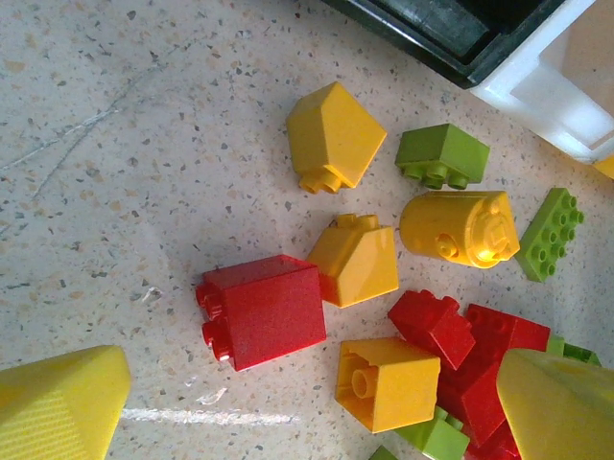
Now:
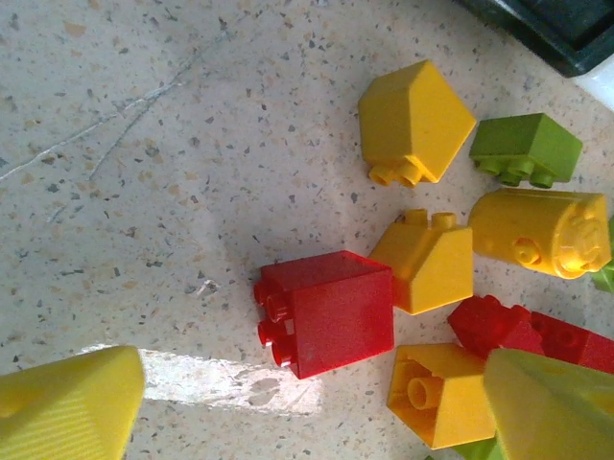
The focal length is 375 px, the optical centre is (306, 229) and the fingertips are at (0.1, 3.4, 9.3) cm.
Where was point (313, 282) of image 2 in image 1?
[244, 281]
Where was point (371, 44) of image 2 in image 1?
[294, 69]
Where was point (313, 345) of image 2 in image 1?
[247, 339]
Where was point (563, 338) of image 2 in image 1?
[495, 325]
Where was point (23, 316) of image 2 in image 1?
out of view
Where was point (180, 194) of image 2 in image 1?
[121, 209]
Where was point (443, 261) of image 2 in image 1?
[366, 258]
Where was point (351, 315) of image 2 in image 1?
[282, 310]
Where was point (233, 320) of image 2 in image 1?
[179, 324]
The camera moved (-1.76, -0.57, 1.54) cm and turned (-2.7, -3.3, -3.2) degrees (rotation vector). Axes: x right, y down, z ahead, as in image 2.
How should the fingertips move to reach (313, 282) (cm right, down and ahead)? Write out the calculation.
In image 1: (244, 281)
Lens distortion: small
Corrected for the turn = (244, 281) rotated by (2.7, 3.3, 3.2) degrees = (264, 260)
Parallax in x = 264 - 313 = -49 px
Pixels from centre = 264 - 306 = -42 px
Depth = (focal length * move right - pixels from centre * move ahead) / parallax = (375 * (-1.76) - (-42) * 1.54) / (-49) = (-660 - (-64.68)) / (-49) = -595.32 / (-49) = 12.1 cm
Right of the camera = (x - centre x) * depth / focal length = (313 - 306) * 12.1 / 375 = 0.2 cm
Down from the camera = (y - centre y) * depth / focal length = (282 - 229) * 12.1 / 375 = 1.7 cm
From the fingertips = (right, down, depth) - fingertips = (0.2, 1.7, 12.1) - (0.1, 3.4, 9.3) = (0.1, -1.7, 2.8) cm
Between the fingers? no
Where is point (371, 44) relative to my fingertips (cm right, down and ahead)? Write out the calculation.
In image 1: (294, 69)
Lens distortion: small
Corrected for the turn = (294, 69) rotated by (2.7, 3.3, 3.2) degrees = (325, 48)
Parallax in x = 325 - 371 = -46 px
Pixels from centre = 325 - 306 = 19 px
Depth = (focal length * move right - pixels from centre * move ahead) / parallax = (375 * (-1.76) - 19 * 1.54) / (-46) = (-660 - 29.26) / (-46) = -689.26 / (-46) = 15.0 cm
Right of the camera = (x - centre x) * depth / focal length = (371 - 306) * 15.0 / 375 = 2.6 cm
Down from the camera = (y - centre y) * depth / focal length = (44 - 229) * 15.0 / 375 = -7.4 cm
From the fingertips = (right, down, depth) - fingertips = (2.6, -7.4, 15.0) - (0.1, 3.4, 9.3) = (2.5, -10.8, 5.7) cm
Between the fingers? no
